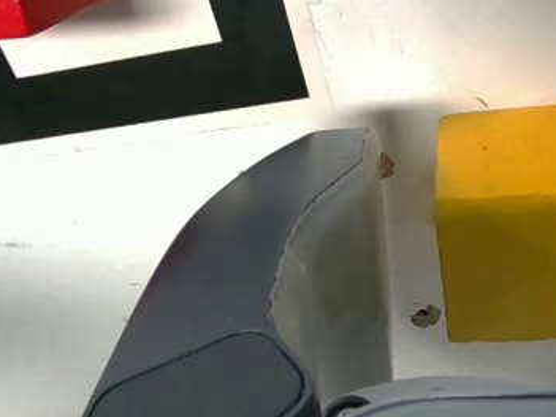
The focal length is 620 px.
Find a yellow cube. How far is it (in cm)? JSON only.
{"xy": [536, 183], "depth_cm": 12.0}
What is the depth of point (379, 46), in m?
0.151
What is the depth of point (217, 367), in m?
0.072
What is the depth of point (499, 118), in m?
0.150
